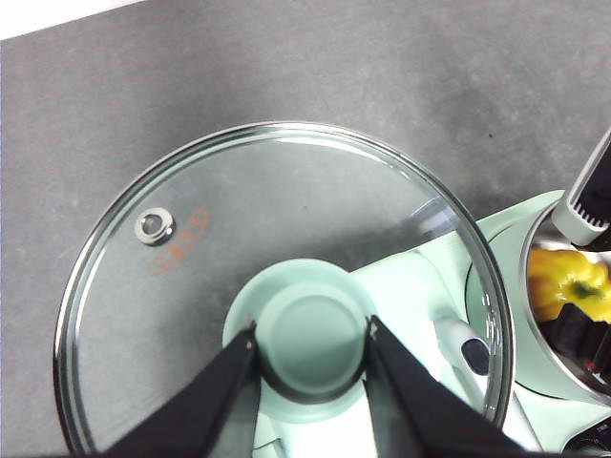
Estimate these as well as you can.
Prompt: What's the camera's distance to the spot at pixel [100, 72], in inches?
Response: 18.1 in

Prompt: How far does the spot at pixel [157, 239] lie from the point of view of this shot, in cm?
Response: 14.5 cm

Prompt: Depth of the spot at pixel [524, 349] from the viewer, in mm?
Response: 304 mm

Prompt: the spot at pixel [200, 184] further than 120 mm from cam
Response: yes

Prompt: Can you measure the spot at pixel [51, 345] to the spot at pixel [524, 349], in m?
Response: 0.388 m

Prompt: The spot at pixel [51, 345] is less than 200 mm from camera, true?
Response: no

